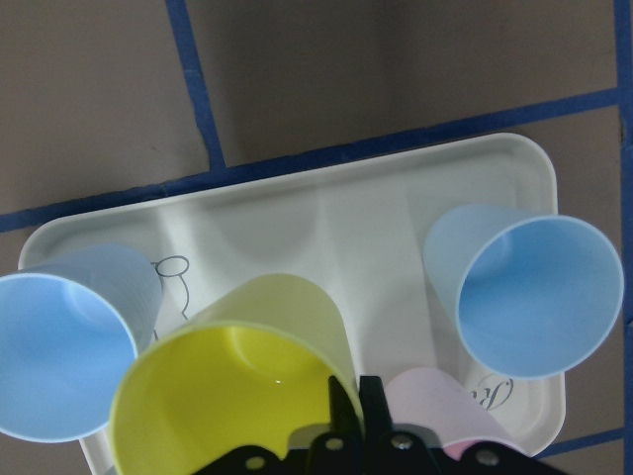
What's the distance to the surface at (514, 247) from the camera position? I need it in millimeters. Just the number. Answer: 268
the depth at the surface at (585, 170)? I need it in millimeters. Just the number. Answer: 277
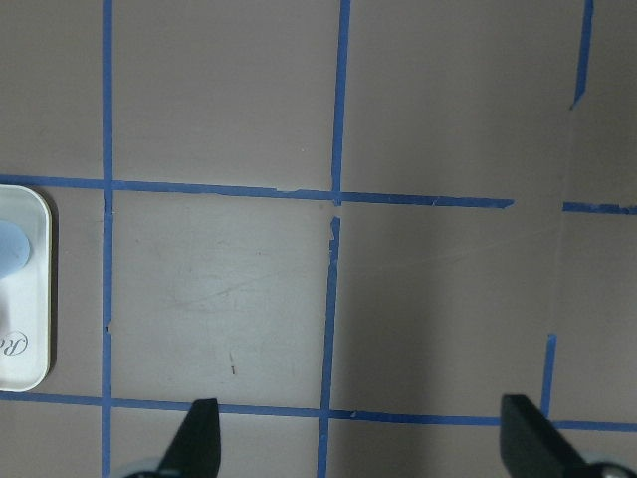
What's the distance to the surface at (45, 439) from the camera position? I need it in millimeters. Just the number. Answer: 515
the depth at the surface at (394, 119)? I need it in millimeters. Just the number. Answer: 475
